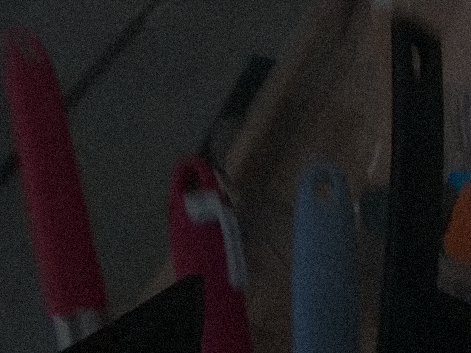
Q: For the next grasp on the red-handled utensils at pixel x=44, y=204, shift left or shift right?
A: Left.
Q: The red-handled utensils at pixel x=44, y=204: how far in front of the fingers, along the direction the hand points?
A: 2 inches.
